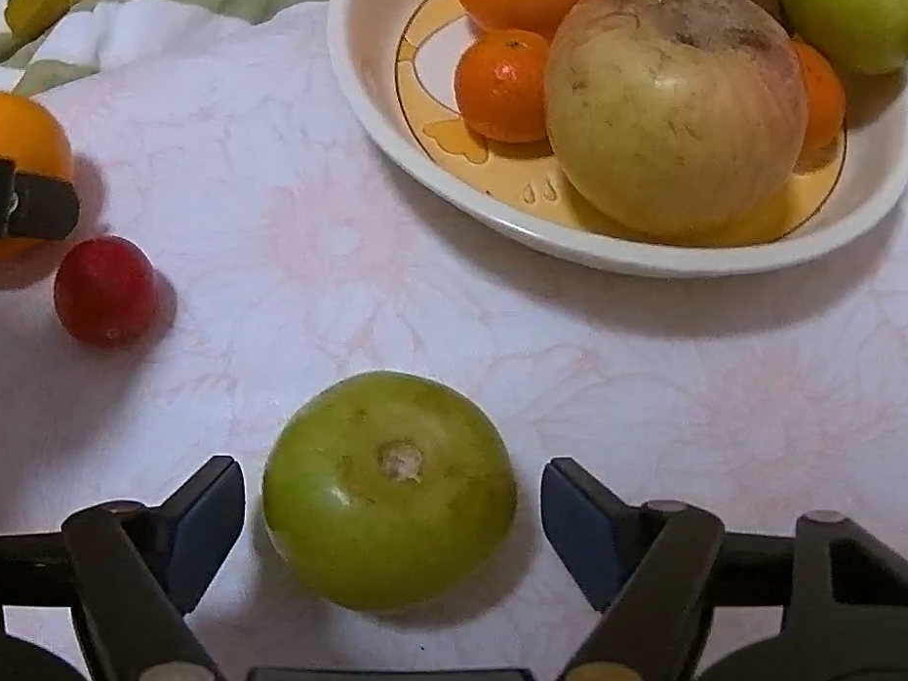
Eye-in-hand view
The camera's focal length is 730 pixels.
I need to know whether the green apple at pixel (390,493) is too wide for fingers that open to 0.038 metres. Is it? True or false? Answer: true
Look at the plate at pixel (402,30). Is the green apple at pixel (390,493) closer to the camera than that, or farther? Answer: closer
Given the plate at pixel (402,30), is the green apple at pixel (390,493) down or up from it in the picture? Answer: down
